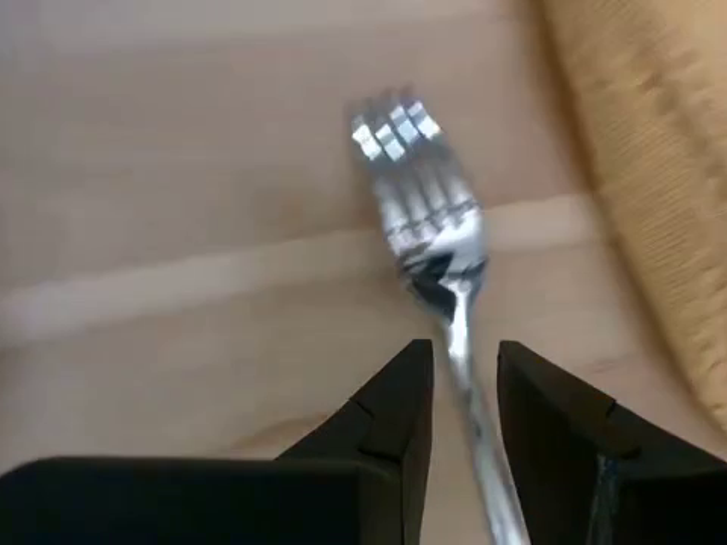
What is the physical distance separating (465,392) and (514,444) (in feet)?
0.139

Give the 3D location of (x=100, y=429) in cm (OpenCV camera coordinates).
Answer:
(-6.0, 3.6, 11.7)

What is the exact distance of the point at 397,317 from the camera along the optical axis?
0.123 meters

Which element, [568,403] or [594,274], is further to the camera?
[594,274]

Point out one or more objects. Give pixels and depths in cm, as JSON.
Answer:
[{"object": "silver fork", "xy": [423, 214], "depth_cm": 11.6}]

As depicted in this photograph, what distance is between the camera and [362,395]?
7.6 centimetres

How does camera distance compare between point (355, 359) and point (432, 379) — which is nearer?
point (432, 379)

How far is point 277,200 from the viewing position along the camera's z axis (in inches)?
4.67

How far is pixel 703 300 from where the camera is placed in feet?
0.370

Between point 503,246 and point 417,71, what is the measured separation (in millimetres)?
49

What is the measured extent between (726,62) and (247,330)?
0.399ft

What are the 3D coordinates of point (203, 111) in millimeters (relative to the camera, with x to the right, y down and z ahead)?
(-37, -37, 117)

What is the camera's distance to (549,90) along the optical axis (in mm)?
124

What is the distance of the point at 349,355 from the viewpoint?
12.2 cm

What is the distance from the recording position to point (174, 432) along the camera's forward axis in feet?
0.391

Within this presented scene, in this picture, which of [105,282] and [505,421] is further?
[105,282]

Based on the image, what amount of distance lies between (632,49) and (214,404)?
0.414 feet

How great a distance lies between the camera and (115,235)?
116 mm
